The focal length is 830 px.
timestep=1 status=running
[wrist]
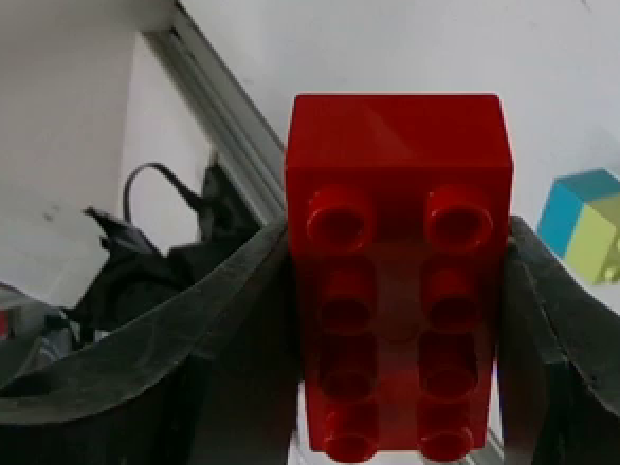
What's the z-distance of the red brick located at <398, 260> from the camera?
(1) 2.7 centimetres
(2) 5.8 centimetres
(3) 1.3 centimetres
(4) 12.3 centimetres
(4) 12.3 centimetres
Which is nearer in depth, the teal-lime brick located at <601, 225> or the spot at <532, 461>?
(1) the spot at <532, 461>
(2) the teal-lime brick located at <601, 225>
(1) the spot at <532, 461>
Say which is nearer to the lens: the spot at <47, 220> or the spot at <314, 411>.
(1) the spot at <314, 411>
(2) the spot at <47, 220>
(1) the spot at <314, 411>
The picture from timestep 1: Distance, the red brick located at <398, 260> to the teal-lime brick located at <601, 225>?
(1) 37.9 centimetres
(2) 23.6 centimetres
(2) 23.6 centimetres
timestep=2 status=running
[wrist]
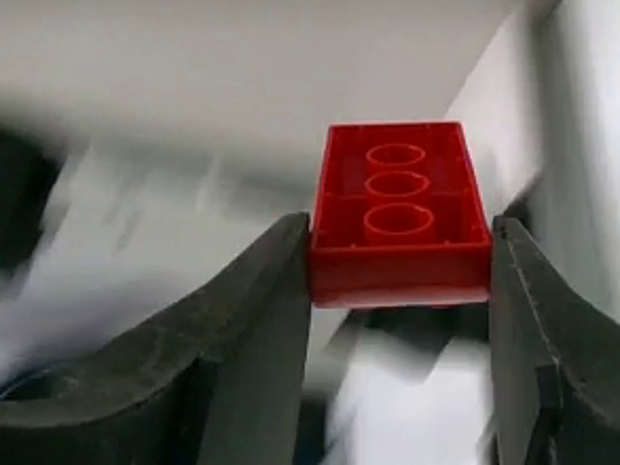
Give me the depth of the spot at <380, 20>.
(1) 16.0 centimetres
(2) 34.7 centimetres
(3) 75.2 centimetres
(3) 75.2 centimetres
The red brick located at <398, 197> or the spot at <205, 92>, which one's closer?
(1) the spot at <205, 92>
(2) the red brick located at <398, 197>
(2) the red brick located at <398, 197>
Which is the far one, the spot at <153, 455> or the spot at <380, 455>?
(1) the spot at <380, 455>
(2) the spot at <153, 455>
(1) the spot at <380, 455>
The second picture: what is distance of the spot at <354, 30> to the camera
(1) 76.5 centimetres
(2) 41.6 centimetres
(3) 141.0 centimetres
(1) 76.5 centimetres
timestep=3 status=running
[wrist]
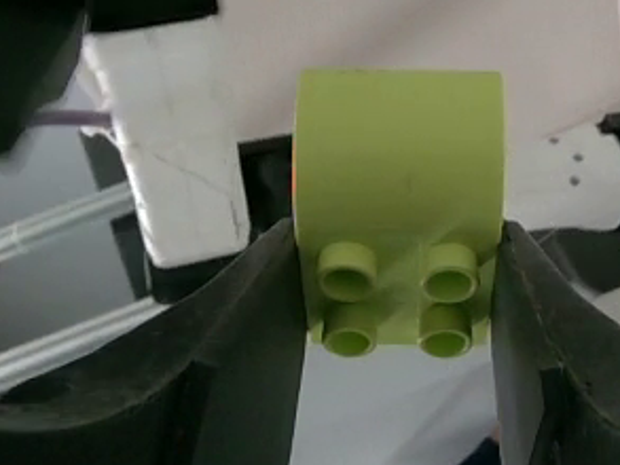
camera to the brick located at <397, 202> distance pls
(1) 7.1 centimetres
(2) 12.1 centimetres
(2) 12.1 centimetres
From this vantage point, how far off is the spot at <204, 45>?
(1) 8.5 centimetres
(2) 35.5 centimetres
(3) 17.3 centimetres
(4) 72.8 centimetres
(2) 35.5 centimetres
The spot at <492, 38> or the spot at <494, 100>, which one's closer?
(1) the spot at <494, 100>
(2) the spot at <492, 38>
(1) the spot at <494, 100>
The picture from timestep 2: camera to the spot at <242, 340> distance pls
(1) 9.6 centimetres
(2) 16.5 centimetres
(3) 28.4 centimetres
(1) 9.6 centimetres
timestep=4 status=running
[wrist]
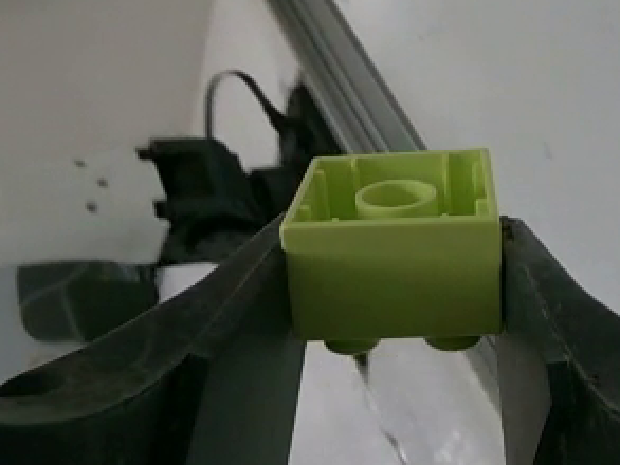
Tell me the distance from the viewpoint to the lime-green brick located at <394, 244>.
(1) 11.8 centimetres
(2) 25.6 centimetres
(1) 11.8 centimetres
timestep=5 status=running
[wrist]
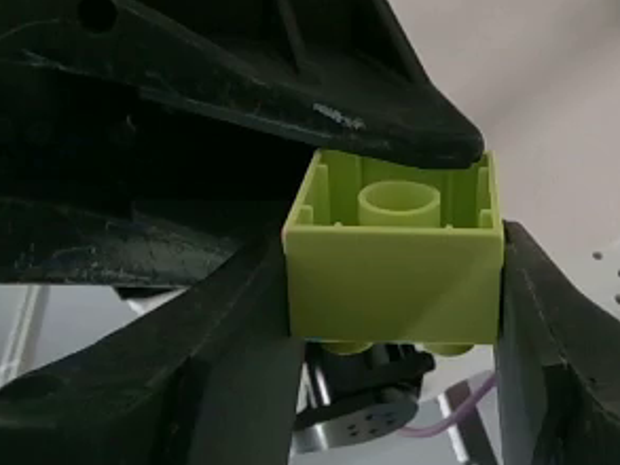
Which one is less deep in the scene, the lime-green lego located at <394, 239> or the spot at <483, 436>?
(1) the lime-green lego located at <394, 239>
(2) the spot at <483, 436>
(1) the lime-green lego located at <394, 239>
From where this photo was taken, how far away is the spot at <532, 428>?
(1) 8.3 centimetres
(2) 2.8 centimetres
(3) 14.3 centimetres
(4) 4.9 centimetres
(1) 8.3 centimetres
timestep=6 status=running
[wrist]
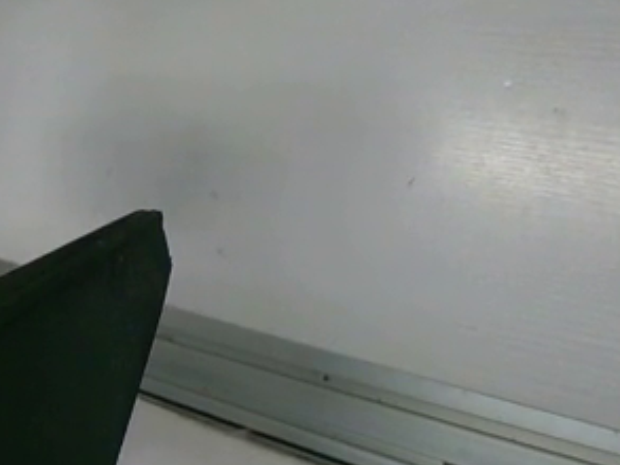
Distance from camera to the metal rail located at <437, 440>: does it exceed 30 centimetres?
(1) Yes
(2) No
(1) Yes
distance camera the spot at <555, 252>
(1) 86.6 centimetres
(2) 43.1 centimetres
(2) 43.1 centimetres
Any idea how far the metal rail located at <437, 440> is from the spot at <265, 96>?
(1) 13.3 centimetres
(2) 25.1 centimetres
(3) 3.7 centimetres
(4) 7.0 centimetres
(2) 25.1 centimetres
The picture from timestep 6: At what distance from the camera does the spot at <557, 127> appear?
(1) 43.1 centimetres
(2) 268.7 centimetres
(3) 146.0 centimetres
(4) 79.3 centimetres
(1) 43.1 centimetres
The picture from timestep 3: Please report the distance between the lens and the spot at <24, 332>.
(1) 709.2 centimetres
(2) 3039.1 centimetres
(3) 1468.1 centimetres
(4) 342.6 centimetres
(4) 342.6 centimetres
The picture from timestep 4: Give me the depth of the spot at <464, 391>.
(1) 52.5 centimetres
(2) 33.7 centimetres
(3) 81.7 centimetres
(1) 52.5 centimetres
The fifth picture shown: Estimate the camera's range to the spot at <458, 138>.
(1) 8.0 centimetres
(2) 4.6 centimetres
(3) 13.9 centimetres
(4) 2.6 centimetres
(3) 13.9 centimetres
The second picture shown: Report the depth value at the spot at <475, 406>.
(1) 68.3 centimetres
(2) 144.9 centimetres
(1) 68.3 centimetres
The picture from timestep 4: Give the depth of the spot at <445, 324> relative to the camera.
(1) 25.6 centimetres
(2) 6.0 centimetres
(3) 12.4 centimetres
(3) 12.4 centimetres
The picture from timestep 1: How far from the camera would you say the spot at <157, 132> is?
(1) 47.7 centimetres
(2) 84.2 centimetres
(2) 84.2 centimetres
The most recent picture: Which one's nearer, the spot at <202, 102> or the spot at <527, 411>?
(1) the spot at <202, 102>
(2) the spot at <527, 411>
(2) the spot at <527, 411>
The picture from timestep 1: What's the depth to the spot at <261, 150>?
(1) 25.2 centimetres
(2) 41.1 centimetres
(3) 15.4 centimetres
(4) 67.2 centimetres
(4) 67.2 centimetres
